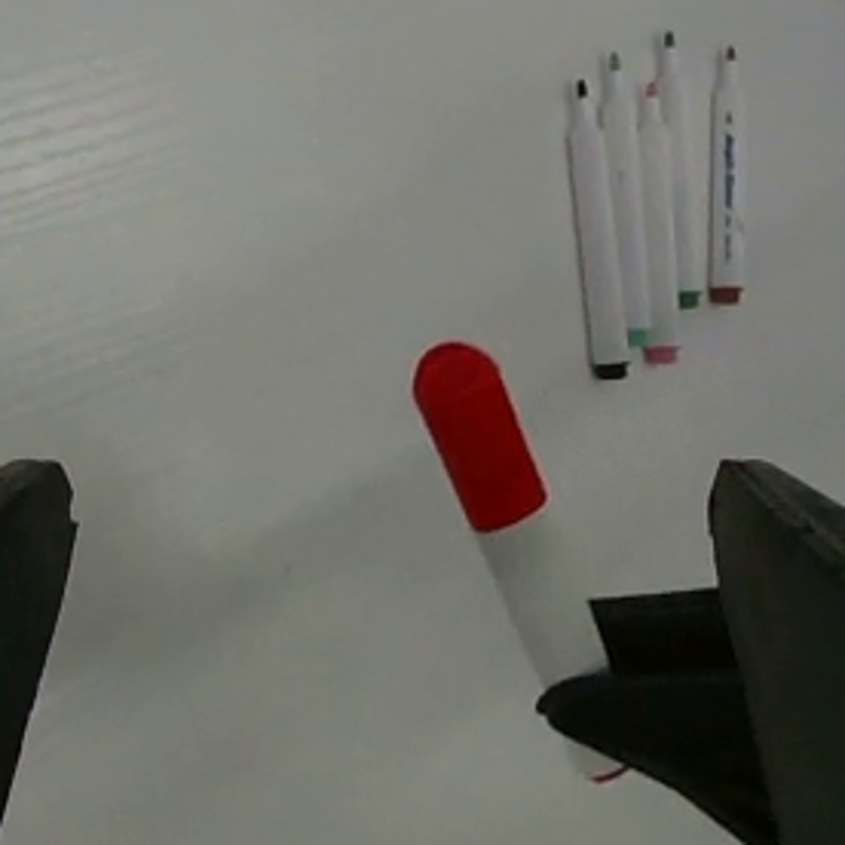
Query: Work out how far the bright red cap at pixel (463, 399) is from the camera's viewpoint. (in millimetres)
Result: 168
